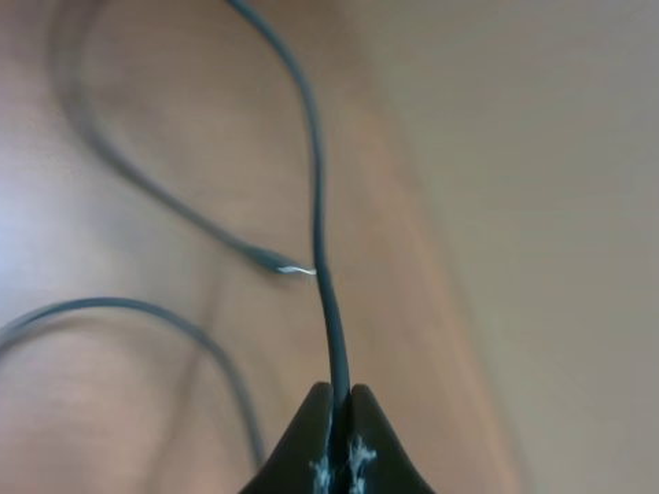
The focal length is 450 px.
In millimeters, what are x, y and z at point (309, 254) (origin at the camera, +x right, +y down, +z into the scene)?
(-14, 5, 317)

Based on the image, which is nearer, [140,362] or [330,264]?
[140,362]

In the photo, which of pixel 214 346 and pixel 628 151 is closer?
pixel 214 346

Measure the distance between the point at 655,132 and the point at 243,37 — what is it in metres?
0.294

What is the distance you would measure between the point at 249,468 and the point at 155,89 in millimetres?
230

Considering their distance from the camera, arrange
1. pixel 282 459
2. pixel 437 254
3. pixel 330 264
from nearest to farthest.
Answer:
pixel 282 459
pixel 330 264
pixel 437 254

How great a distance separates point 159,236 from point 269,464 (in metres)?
0.213

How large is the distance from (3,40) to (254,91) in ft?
0.471

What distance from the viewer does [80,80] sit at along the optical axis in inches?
9.65

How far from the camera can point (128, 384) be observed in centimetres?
22.7

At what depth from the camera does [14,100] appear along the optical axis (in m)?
0.223

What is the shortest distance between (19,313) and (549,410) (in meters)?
0.413

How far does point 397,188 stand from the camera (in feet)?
1.296

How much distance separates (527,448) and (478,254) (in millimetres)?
199

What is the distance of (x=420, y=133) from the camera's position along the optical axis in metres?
0.408

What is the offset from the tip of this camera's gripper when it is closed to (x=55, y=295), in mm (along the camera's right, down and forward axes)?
(-133, -11, 120)

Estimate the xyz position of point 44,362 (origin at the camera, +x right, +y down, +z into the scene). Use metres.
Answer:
(-0.130, 0.053, 0.207)

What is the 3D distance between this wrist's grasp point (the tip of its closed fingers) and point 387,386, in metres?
0.255

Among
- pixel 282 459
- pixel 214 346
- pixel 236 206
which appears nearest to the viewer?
pixel 282 459

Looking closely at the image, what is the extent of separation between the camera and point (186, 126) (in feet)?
0.915

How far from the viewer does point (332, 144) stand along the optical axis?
1.168ft

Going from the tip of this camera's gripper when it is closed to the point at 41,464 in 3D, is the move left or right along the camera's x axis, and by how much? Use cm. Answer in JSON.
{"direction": "left", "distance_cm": 12.9}

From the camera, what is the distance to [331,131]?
35.9cm

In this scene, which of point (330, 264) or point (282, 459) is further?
point (330, 264)

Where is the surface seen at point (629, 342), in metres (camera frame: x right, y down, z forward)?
(0.234, 0.075, 0.336)

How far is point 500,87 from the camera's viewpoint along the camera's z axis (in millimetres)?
352

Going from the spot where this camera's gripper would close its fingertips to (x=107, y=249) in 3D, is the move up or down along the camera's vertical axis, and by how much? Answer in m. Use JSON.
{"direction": "up", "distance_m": 0.033}
